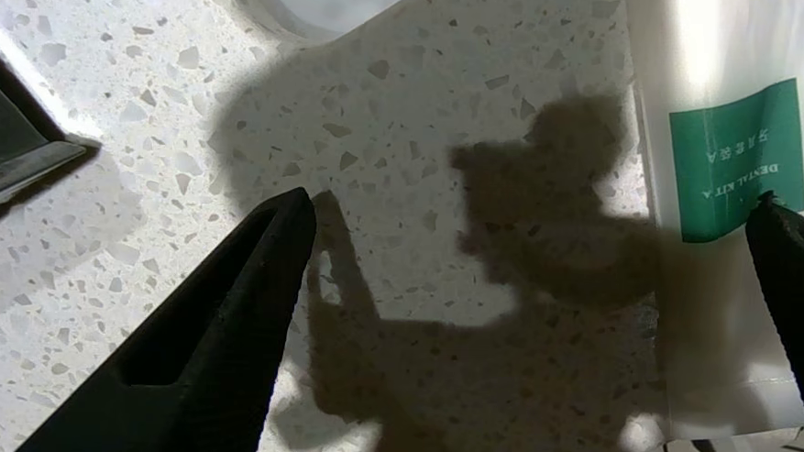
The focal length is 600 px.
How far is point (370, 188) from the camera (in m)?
0.136
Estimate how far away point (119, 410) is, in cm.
6.9
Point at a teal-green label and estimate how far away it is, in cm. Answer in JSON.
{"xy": [737, 137], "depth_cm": 12.0}
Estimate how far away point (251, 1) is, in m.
0.124
